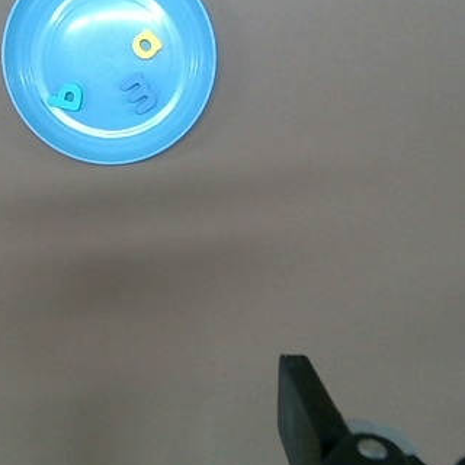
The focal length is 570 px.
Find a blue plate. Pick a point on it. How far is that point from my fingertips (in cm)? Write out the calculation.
Where the fingertips would meet: at (114, 367), depth ≈ 16.4 cm
Blue plate: at (74, 18), depth ≈ 53.2 cm
Ahead = object depth - fingertip depth = 53.2 - 16.4 = 36.8 cm
Right of the fingertips ≈ -6.0 cm
Down from the fingertips ≈ -19.1 cm
Straight-line distance = sqrt(ahead^2 + right^2 + down^2) = sqrt(36.8^2 + (-6.0)^2 + (-19.1)^2) = 41.9 cm
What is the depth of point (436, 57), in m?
0.551
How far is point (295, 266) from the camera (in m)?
0.581
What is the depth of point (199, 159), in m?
0.561
